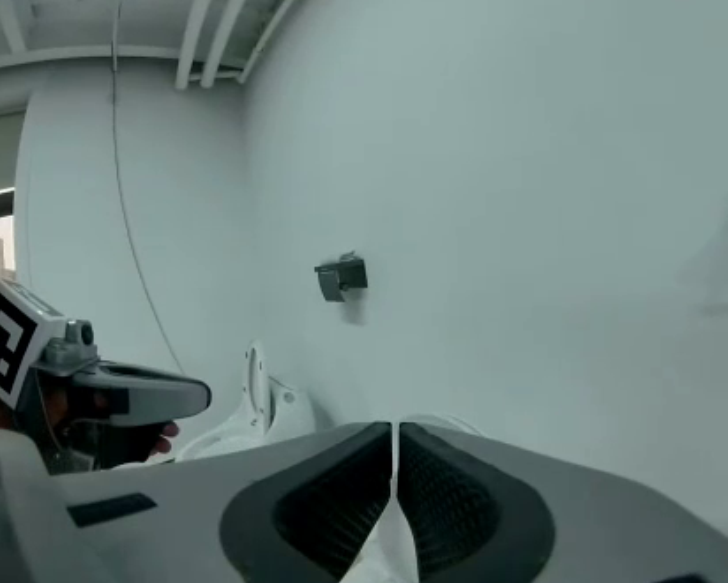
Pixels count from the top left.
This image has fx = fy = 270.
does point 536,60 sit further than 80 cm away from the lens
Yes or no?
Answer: No
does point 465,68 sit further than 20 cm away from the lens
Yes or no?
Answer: Yes
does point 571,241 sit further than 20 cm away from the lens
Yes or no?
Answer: Yes
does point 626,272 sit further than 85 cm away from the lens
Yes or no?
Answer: No
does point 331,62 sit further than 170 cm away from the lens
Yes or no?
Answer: No
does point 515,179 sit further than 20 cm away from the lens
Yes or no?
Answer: Yes
